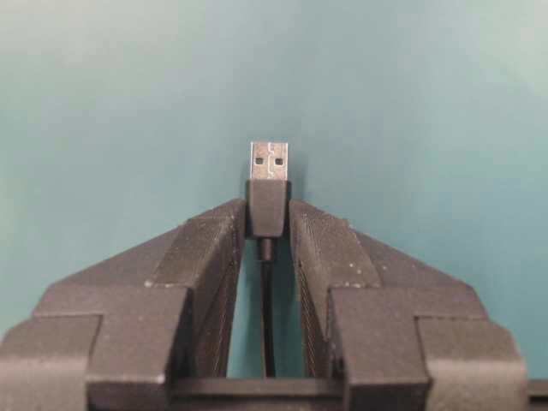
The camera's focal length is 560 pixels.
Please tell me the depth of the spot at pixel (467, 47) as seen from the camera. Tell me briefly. The distance between the lens and the spot at pixel (467, 47) is 17.8 centimeters.
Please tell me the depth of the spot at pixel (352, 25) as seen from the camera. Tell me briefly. The distance between the lens and the spot at pixel (352, 25) is 18.6 centimeters.
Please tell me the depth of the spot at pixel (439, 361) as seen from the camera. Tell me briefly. The distance between the lens and the spot at pixel (439, 361) is 7.2 centimeters.
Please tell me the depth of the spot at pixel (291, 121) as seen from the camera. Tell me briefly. The distance between the lens and the spot at pixel (291, 121) is 17.9 centimeters.
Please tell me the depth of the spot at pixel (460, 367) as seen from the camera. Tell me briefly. The distance between the lens and the spot at pixel (460, 367) is 7.1 centimeters.
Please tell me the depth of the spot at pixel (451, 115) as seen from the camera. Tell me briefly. The distance between the lens and the spot at pixel (451, 115) is 17.3 centimeters.
